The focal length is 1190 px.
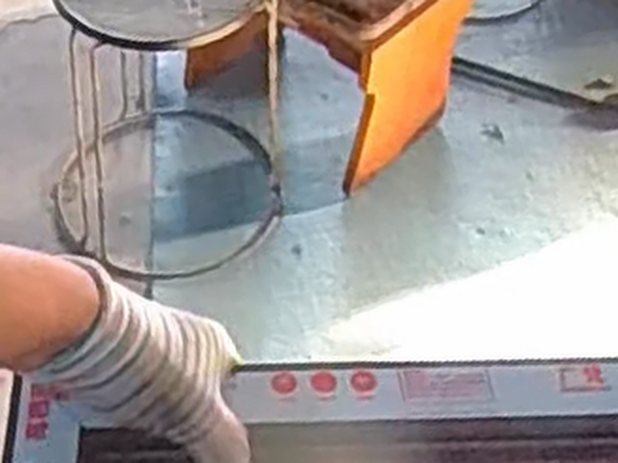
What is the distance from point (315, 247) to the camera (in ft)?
6.012

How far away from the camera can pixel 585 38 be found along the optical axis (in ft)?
7.103

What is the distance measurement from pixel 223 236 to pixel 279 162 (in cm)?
14.3

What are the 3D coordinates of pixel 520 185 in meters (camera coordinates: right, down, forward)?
(0.336, -0.075, 1.923)

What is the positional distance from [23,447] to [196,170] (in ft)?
4.480

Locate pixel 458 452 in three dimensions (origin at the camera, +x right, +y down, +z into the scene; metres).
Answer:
(0.075, 0.111, 0.613)

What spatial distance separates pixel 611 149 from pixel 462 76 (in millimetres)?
275

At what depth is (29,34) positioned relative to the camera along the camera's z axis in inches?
81.23

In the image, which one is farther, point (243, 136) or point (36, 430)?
point (243, 136)

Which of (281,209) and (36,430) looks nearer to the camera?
(36,430)

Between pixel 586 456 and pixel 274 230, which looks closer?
pixel 586 456

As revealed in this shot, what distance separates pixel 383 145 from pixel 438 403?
1.267 m

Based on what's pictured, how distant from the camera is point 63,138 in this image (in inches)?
75.74

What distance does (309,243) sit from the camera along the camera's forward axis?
72.37 inches

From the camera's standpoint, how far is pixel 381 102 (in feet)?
5.800

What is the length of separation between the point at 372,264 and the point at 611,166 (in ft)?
1.433

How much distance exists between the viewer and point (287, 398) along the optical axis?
0.600m

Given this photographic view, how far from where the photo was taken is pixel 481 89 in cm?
204.4

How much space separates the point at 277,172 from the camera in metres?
1.850

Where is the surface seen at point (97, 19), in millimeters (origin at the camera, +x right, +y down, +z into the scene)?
(-274, -274, 1519)

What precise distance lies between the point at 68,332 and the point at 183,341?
73 mm
